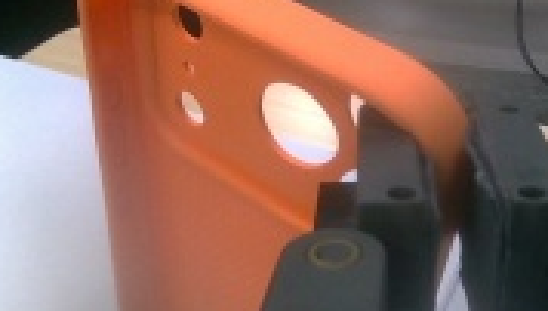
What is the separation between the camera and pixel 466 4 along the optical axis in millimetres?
1749

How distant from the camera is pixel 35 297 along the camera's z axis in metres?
0.42

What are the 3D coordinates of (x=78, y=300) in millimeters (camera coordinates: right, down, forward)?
(-110, 82, 414)

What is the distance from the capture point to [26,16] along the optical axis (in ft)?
5.16

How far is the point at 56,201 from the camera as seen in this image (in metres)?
0.49

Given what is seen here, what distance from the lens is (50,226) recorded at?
47.0 cm

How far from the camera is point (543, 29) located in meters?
1.60

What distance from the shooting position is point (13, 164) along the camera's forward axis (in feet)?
1.75

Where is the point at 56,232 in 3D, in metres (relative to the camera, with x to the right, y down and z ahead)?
(-0.137, 0.048, 0.463)

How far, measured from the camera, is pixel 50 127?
56.1 cm

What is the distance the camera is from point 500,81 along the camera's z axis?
1.68m
